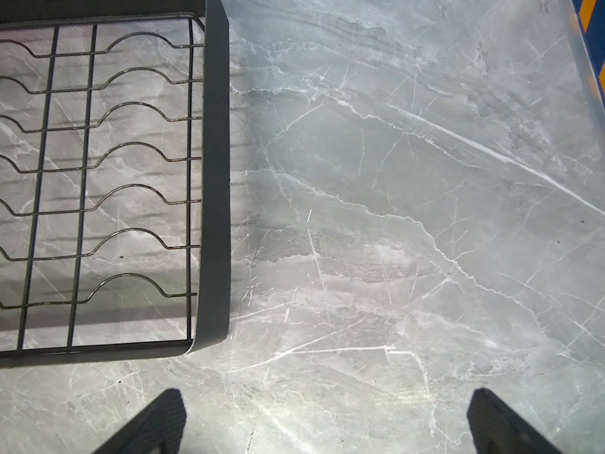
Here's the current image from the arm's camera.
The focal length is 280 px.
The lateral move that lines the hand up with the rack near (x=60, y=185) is 24.8 centimetres left.
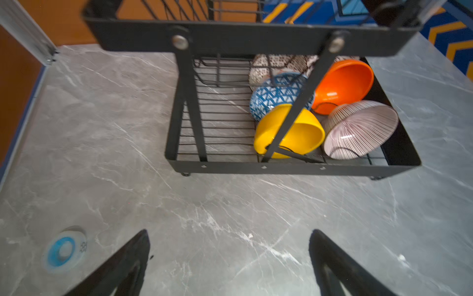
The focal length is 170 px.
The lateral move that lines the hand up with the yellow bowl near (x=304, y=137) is 12.7 centimetres right.
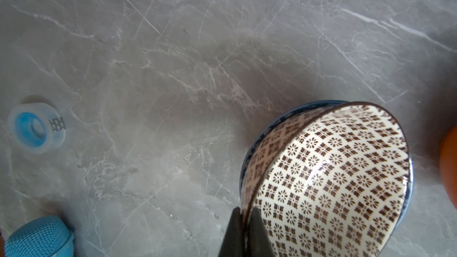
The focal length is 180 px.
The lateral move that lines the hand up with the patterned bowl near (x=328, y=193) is 7.1 centimetres right.
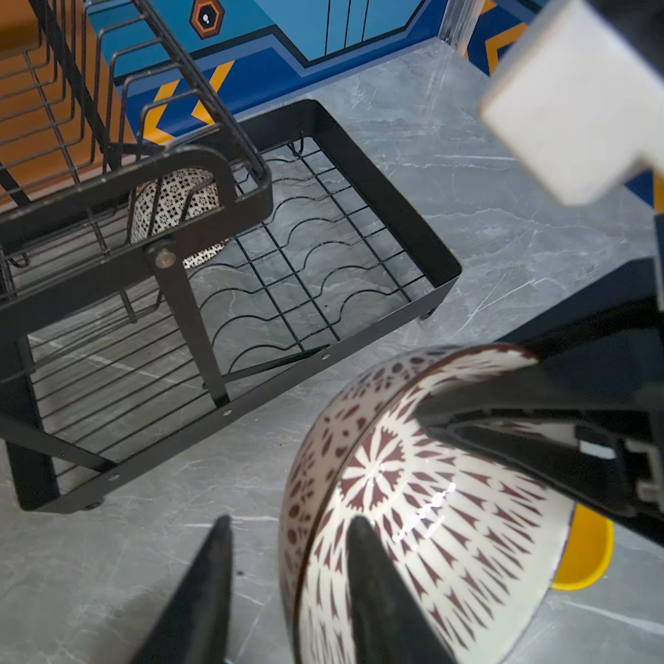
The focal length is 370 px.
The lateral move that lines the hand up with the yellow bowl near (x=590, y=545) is 20.9 centimetres right.
